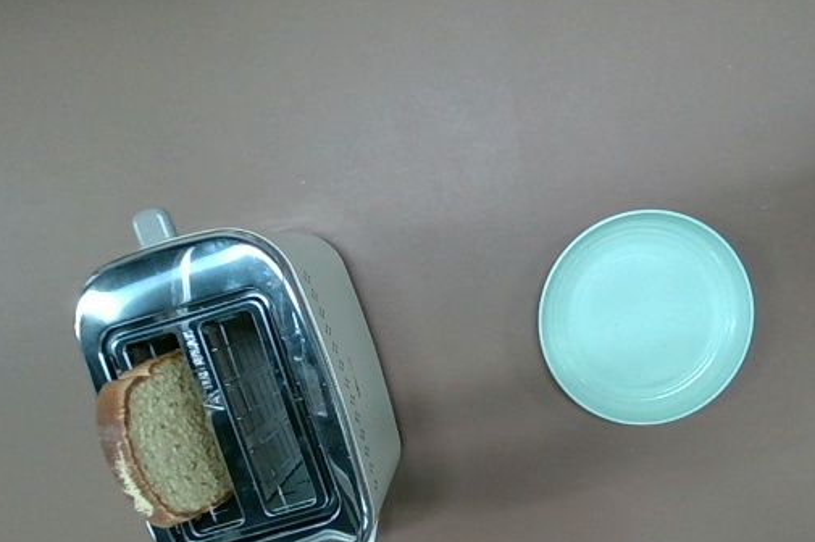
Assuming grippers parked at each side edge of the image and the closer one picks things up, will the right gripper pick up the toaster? no
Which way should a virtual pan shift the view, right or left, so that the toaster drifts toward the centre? left
